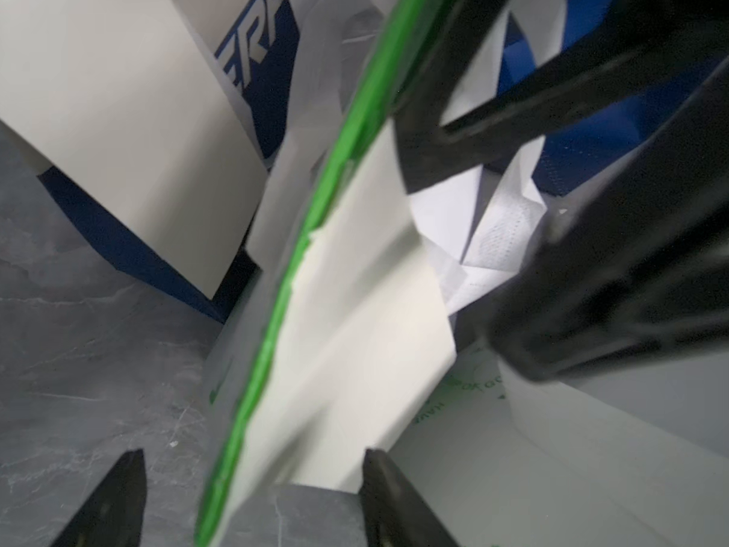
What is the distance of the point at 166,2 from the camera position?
0.443 ft

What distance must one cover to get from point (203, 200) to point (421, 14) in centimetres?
13.2

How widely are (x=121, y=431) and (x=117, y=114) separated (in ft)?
0.836

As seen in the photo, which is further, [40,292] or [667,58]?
[40,292]

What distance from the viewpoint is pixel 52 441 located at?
27.5cm

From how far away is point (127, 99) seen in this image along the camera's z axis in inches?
5.03

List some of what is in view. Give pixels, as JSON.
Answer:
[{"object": "plain white receipt", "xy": [505, 230]}]

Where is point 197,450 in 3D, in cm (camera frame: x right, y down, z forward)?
(-12.7, 12.6, 29.3)

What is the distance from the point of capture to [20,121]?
0.094 metres

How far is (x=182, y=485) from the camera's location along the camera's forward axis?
285 mm

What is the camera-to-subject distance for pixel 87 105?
0.372ft

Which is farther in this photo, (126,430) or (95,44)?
(126,430)

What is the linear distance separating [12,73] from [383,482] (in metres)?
0.136

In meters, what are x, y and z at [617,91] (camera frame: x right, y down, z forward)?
(0.055, -0.039, 0.108)

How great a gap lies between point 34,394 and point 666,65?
39.6cm

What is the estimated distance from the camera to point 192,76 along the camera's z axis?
15.6 cm

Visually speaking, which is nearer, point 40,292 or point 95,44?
point 95,44

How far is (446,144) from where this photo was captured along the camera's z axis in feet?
0.335
